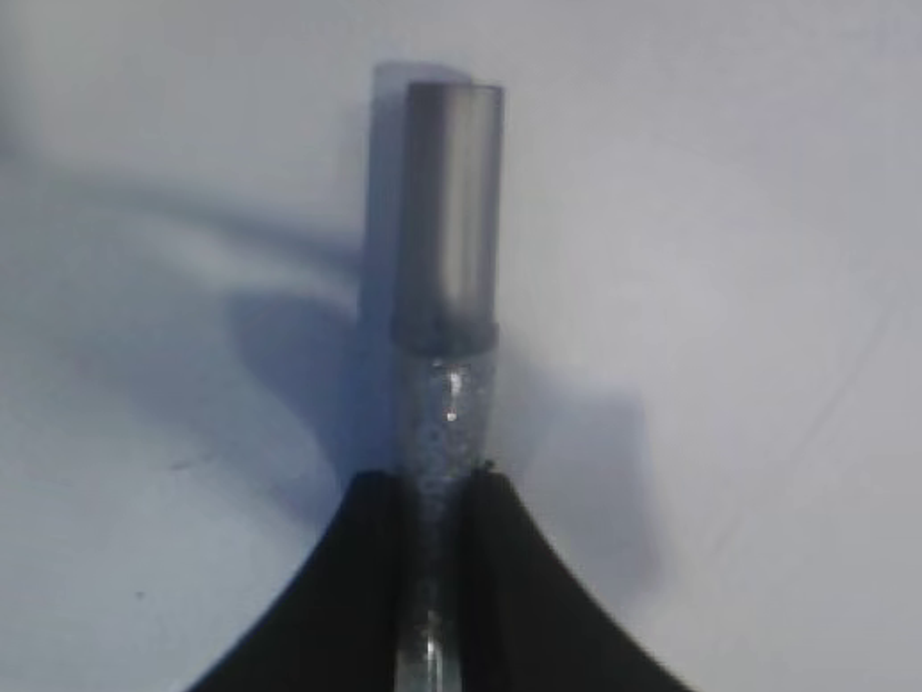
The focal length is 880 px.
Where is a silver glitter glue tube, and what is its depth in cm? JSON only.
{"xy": [452, 191], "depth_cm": 11.1}
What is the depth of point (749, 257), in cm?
11.7
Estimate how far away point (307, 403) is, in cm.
11.6
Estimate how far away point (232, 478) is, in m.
0.118
